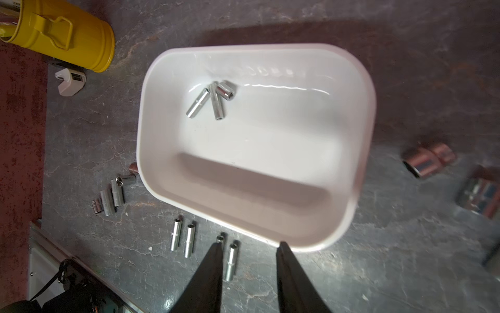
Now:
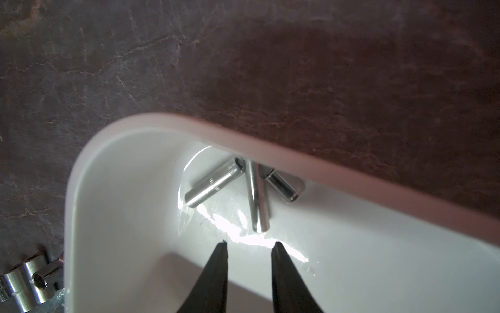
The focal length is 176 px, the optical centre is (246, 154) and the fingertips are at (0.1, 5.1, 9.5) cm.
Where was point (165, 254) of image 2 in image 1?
[179, 153]
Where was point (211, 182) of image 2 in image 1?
[197, 101]
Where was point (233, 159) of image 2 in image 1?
[205, 88]
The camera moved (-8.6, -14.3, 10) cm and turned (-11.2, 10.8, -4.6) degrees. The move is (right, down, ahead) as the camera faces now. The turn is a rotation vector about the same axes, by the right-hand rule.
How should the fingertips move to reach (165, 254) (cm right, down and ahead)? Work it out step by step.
Same point in image 1: (179, 153)
Lens distortion: small
Corrected for the turn = (179, 153) rotated by (11.2, -10.8, 4.6) degrees = (137, 109)
Parallax in y = 109 − 254 = -145 px
Pixels from centre = 109 − 154 = -45 px
Depth = (focal length × move down − pixels from centre × move ahead) / parallax = (176 × (-14.3) − (-45) × 10) / (-145) = (-2516.8 − (-450)) / (-145) = -2066.8 / (-145) = 14.3 cm
Right of the camera ≈ -6.6 cm
Down from the camera ≈ 7.6 cm
Offset = (right, down, depth) − fingertips = (-6.6, 7.6, 14.3) − (0.1, 5.1, 9.5) = (-6.7, 2.5, 4.8) cm
If I closed now, would that point be between the fingertips? no
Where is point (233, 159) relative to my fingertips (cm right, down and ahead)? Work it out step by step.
Same point in image 1: (205, 88)
Lens distortion: small, but non-square pixels can throw off triangulation
Depth ≈ 11.7 cm
Right of the camera = (x − centre x) × depth / focal length = (233 − 246) × 11.7 / 176 = -0.9 cm
Down from the camera = (y − centre y) × depth / focal length = (159 − 154) × 11.7 / 176 = 0.3 cm
Offset = (right, down, depth) − fingertips = (-0.9, 0.3, 11.7) − (0.1, 5.1, 9.5) = (-1.0, -4.8, 2.2) cm
If I closed now, would that point be between the fingertips? no
